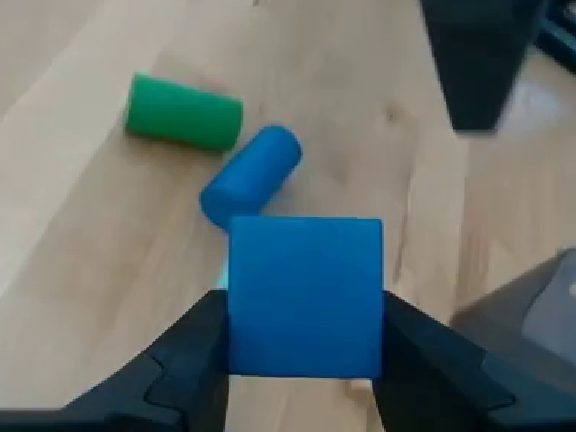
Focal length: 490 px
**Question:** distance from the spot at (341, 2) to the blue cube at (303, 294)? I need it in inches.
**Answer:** Roughly 14.9 in.

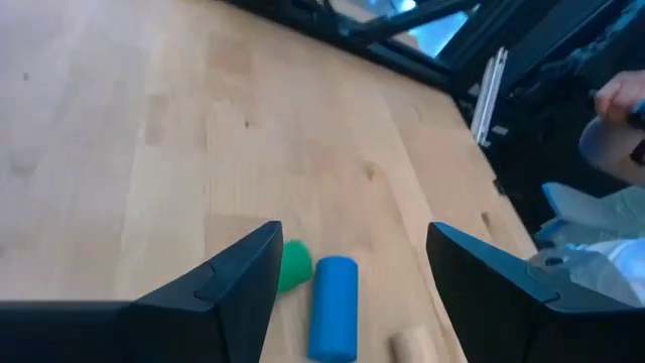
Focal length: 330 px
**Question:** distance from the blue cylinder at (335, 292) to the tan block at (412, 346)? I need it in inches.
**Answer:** Roughly 2.6 in.

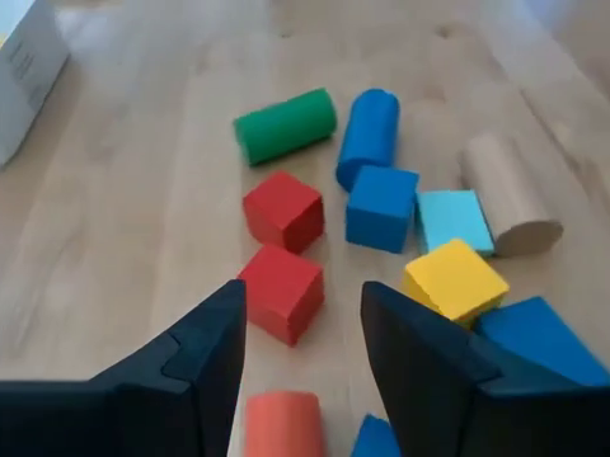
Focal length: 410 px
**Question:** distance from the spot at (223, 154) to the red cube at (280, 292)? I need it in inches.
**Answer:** Roughly 5.3 in.

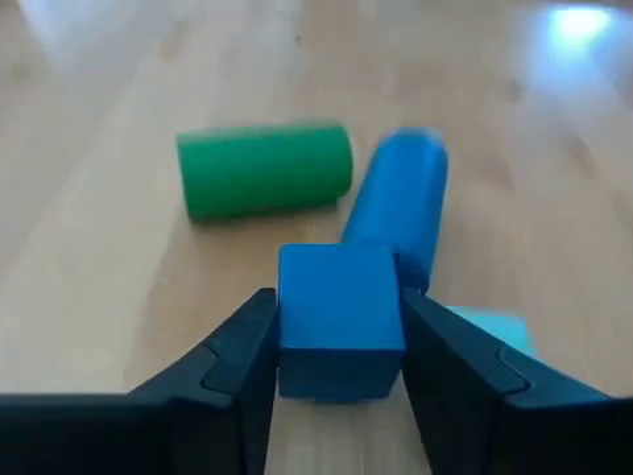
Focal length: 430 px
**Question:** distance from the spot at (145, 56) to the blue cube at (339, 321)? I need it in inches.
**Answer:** Roughly 8.2 in.

